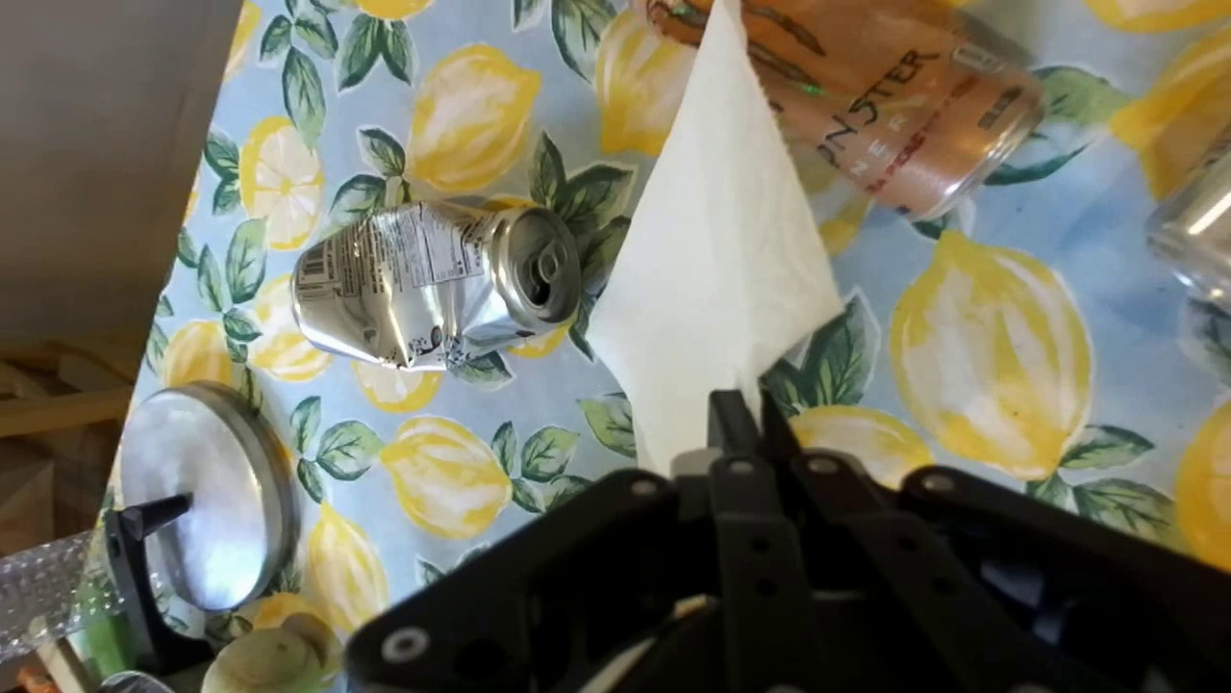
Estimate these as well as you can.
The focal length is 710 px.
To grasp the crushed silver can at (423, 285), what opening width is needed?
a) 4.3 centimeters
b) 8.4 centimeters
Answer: b) 8.4 centimeters
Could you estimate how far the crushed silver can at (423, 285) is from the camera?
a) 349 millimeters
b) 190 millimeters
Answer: a) 349 millimeters
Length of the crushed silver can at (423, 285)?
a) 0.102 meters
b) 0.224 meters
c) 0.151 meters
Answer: c) 0.151 meters
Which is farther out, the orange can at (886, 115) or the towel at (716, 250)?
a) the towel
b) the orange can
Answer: b) the orange can
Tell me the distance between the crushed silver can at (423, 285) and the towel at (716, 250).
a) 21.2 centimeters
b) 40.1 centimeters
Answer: a) 21.2 centimeters
